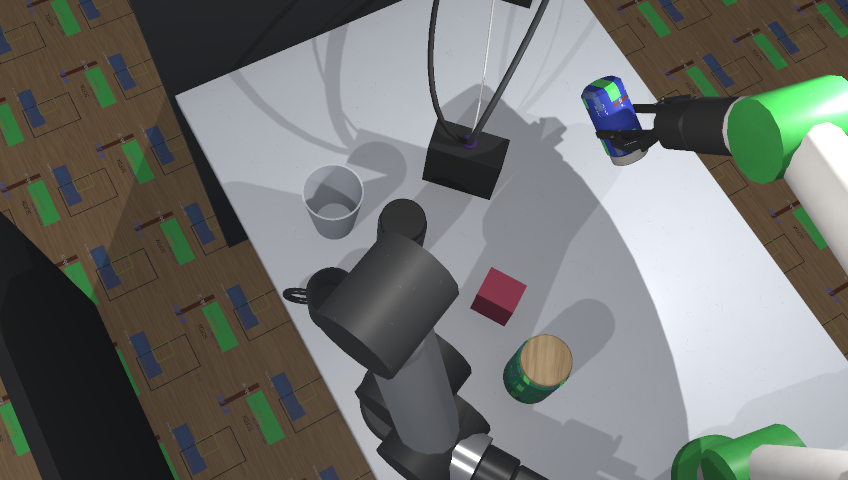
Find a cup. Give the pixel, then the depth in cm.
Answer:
(333, 199), 131.9 cm

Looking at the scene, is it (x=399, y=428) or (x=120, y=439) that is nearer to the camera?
(x=399, y=428)

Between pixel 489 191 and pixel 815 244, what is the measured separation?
4.177ft

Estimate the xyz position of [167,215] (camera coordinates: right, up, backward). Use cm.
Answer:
(-64.4, 6.1, -206.7)

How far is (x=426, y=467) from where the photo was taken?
1.064 m

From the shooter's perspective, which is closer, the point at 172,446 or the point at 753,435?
the point at 753,435

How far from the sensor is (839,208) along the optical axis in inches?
32.16

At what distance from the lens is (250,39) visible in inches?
53.24

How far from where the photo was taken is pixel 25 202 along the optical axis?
2.049 m

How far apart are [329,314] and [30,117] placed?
1.640 m

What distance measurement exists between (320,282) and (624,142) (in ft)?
1.608

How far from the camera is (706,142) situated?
100.0 centimetres

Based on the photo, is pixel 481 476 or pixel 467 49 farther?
pixel 467 49

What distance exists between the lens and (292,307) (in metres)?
1.266

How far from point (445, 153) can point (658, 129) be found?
32.8cm

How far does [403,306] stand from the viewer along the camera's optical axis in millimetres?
838

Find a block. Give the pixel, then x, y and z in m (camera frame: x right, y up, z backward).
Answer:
[498,296], at (0.110, -0.084, -1.219)

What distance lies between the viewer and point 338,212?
4.345 feet

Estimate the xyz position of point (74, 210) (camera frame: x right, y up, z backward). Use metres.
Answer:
(-0.871, 0.073, -2.052)
